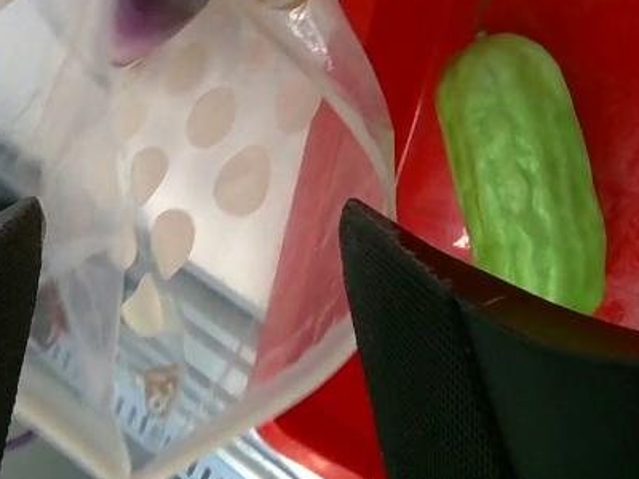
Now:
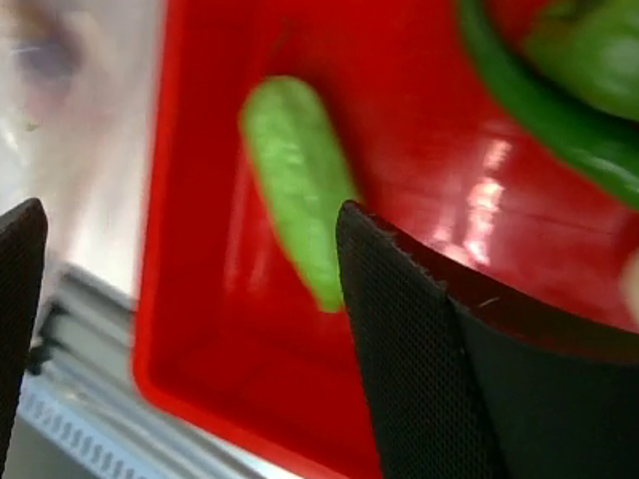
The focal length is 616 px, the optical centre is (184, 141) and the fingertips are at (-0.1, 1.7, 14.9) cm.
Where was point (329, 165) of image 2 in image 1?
[574, 172]
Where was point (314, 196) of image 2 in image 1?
[548, 216]
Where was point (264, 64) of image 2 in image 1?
[483, 15]
